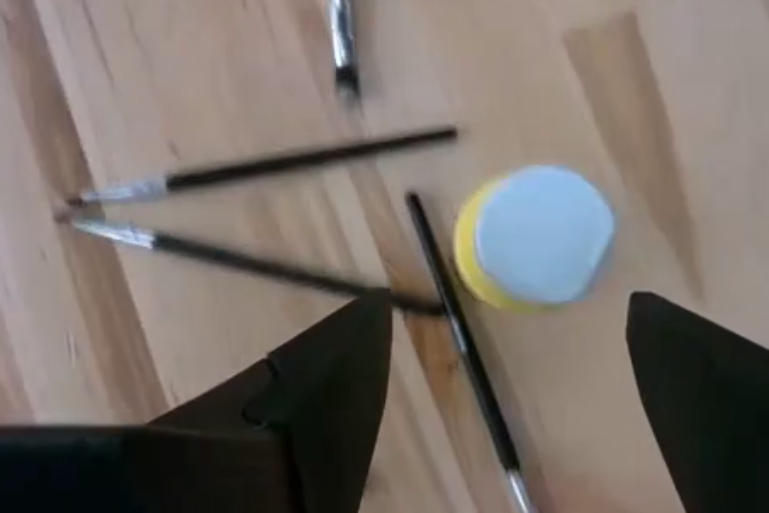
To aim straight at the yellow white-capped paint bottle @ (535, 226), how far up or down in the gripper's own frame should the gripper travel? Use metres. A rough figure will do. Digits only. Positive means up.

0.02

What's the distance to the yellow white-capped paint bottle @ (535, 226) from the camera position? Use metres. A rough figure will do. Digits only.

0.11

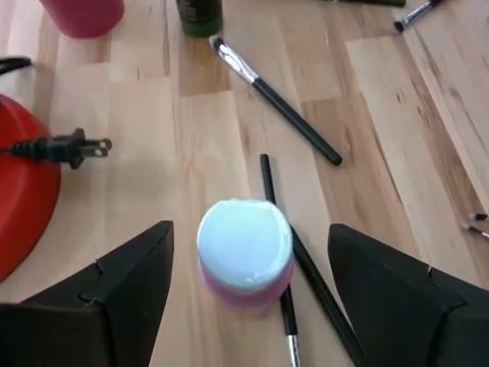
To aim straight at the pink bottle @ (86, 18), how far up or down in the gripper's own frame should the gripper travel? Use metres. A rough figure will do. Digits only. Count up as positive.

0.09

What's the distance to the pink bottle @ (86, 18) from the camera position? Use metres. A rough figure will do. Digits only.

0.25

